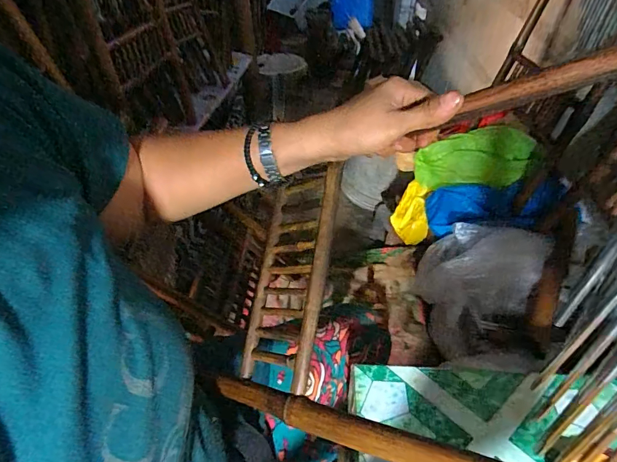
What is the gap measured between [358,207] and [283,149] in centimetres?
109.6

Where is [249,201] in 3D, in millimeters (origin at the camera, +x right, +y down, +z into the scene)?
(-138, -68, 941)

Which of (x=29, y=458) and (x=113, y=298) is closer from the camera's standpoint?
(x=29, y=458)

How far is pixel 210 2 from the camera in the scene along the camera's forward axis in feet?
4.040

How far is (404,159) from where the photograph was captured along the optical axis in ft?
3.071

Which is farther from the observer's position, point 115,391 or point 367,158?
point 367,158

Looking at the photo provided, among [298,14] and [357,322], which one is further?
[298,14]

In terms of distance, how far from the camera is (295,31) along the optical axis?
2.457 meters

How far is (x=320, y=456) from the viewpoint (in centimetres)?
61.9

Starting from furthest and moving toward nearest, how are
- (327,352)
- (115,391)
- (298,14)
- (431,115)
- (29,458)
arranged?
(298,14) > (327,352) > (431,115) > (115,391) > (29,458)

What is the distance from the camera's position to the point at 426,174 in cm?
86.8

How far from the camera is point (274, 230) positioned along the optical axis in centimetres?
43.4

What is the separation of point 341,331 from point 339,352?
30mm

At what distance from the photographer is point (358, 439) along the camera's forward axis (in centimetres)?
28.9

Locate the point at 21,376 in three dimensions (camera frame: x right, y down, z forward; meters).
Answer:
(-0.130, 0.066, 0.181)

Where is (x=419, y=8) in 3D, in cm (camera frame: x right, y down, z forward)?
(56.3, -112.8, 203.6)

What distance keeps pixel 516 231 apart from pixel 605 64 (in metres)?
0.451

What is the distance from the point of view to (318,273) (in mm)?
373

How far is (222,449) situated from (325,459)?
0.335 metres

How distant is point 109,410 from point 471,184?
0.755 m

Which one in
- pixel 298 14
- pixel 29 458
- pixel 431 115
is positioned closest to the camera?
pixel 29 458

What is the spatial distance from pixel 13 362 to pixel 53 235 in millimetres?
67

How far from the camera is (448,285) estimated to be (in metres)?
0.652
